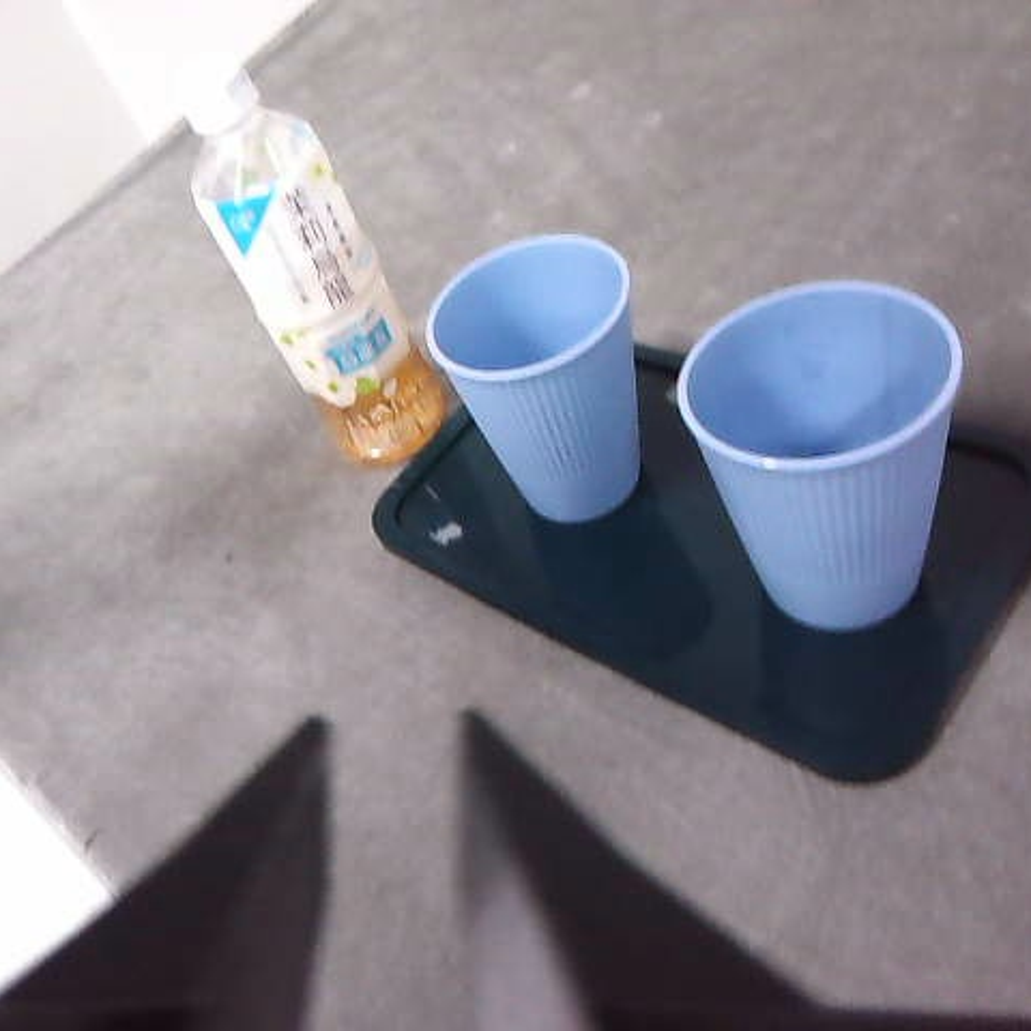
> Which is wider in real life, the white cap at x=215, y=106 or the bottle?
The bottle.
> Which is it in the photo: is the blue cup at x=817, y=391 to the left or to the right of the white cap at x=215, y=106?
Right.
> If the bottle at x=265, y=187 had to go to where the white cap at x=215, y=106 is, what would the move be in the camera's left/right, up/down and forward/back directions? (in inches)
Left 0.7 inches, up 1.2 inches, back 0.4 inches.
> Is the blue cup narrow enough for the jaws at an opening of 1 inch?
Nope.
